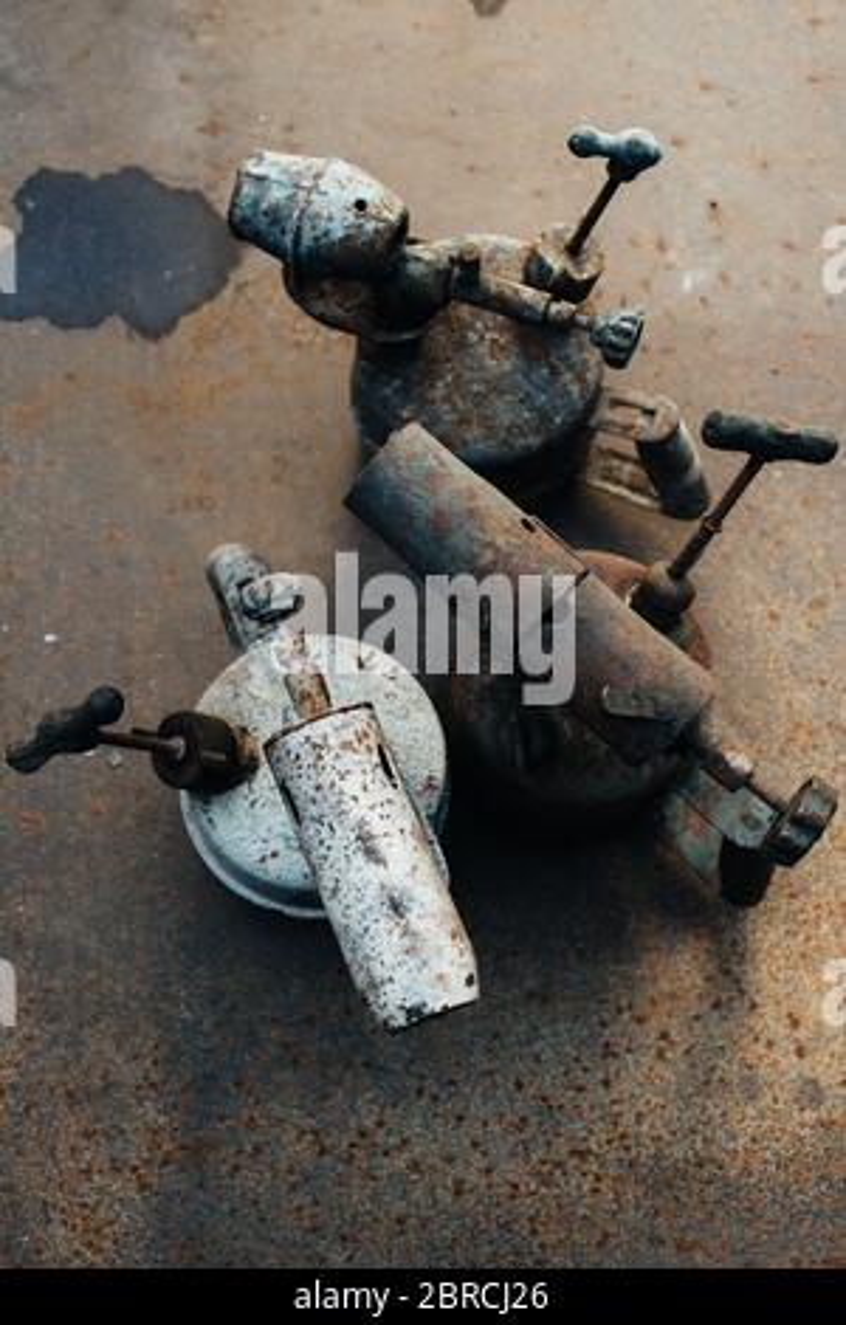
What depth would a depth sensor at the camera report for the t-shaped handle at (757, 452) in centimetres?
about 90.4 centimeters
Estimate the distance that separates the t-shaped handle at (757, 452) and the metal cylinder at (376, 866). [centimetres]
about 24.9 centimeters
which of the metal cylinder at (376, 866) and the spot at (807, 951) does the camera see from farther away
the spot at (807, 951)
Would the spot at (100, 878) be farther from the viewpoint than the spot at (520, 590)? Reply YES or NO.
YES
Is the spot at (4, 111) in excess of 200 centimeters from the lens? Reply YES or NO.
NO
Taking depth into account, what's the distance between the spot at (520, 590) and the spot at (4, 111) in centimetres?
about 50.0 centimeters
